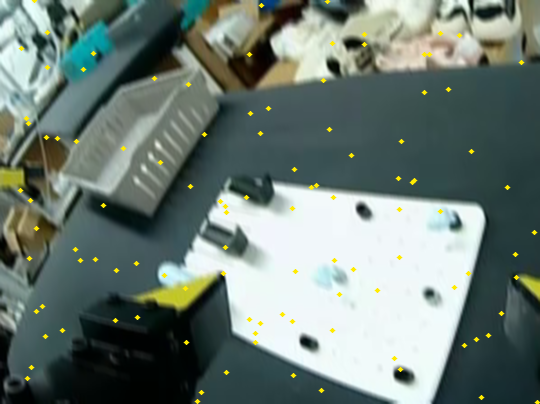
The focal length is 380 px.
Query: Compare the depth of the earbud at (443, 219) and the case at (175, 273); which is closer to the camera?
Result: the earbud
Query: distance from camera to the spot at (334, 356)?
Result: 26.7 centimetres
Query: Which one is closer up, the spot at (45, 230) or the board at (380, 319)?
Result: the board at (380, 319)
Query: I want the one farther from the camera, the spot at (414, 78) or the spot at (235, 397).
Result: the spot at (414, 78)
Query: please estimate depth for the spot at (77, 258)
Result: 64.0 centimetres
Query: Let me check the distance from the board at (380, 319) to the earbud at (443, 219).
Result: 8.8 centimetres
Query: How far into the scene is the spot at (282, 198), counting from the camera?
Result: 39.1 centimetres
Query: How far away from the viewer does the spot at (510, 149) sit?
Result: 27.1 centimetres
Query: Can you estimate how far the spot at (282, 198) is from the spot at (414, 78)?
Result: 20.1 centimetres
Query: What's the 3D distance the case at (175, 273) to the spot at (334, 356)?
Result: 15.6 centimetres
